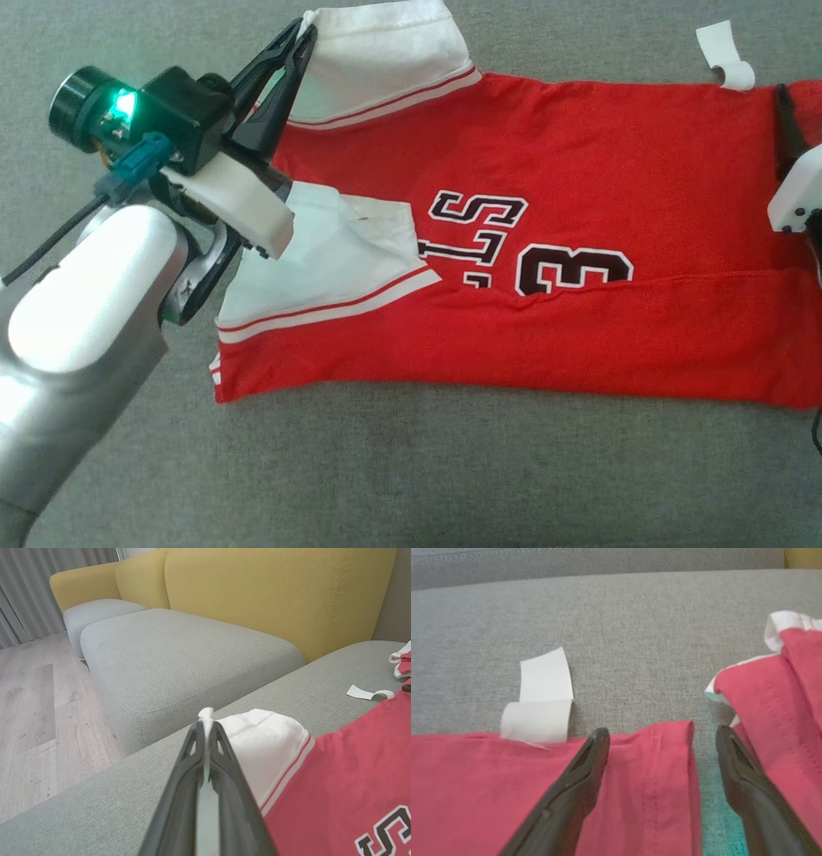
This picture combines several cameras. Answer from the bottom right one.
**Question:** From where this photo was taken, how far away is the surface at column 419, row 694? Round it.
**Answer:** 15 centimeters

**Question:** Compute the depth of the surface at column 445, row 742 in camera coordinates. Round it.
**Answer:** 12 centimeters

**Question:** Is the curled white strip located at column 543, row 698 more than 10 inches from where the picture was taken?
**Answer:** No

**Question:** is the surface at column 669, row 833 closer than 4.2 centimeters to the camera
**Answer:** No

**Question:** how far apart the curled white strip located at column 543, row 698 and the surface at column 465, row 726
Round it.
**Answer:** 4 centimeters

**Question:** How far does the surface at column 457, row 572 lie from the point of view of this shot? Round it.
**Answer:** 36 centimeters

